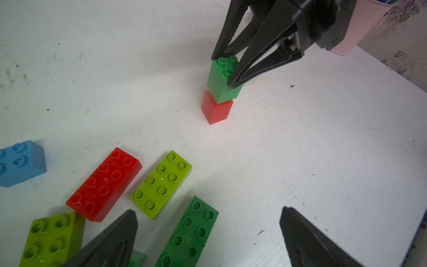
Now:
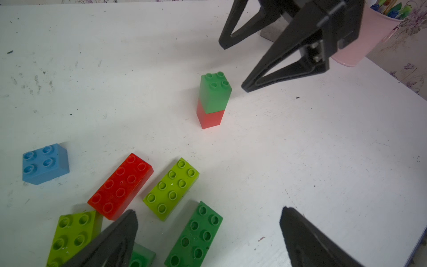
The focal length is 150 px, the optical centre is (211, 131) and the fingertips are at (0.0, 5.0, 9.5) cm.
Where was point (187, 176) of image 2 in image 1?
[178, 169]
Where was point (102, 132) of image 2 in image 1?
[84, 127]
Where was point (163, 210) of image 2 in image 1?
[152, 207]
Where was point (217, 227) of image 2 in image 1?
[212, 222]
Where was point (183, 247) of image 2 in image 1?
[176, 247]
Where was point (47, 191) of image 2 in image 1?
[20, 193]
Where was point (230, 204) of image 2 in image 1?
[226, 197]
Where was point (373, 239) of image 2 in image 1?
[374, 226]
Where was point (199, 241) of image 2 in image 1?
[194, 238]
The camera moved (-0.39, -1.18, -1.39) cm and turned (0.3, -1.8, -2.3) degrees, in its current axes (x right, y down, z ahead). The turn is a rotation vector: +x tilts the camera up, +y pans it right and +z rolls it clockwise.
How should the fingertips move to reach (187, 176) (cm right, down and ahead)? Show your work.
In image 1: (178, 169)
Lens distortion: small
Corrected for the turn = (178, 169) rotated by (-0.3, 1.8, 2.3) degrees = (181, 168)
Shift in y = 168 - 176 = -8 px, too small to triangulate
Estimated depth ~ 18.7 cm
Right of the camera ~ -2.9 cm
Down from the camera ~ 5.2 cm
Offset = (right, down, depth) - fingertips = (-2.9, 5.2, 18.7) - (0.0, 5.0, 9.5) = (-2.9, 0.2, 9.2) cm
Between the fingers? no
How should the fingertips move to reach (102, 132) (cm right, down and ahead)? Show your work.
In image 1: (84, 127)
Lens distortion: small
Corrected for the turn = (84, 127) rotated by (-0.3, 1.8, 2.3) degrees = (92, 123)
Shift in x = 92 - 102 = -10 px
Pixels from centre = 92 - 211 = -119 px
Depth = (focal length * move right - pixels from centre * move ahead) / shift = (150 * (-0.39) - (-119) * (-1.39)) / (-10) = (-58.5 - 165.41) / (-10) = -223.91 / (-10) = 22.4 cm
Right of the camera = (x - centre x) * depth / focal length = (102 - 211) * 22.4 / 150 = -16.3 cm
Down from the camera = (y - centre y) * depth / focal length = (132 - 131) * 22.4 / 150 = 0.1 cm
Offset = (right, down, depth) - fingertips = (-16.3, 0.1, 22.4) - (0.0, 5.0, 9.5) = (-16.3, -4.9, 12.9) cm
Between the fingers? no
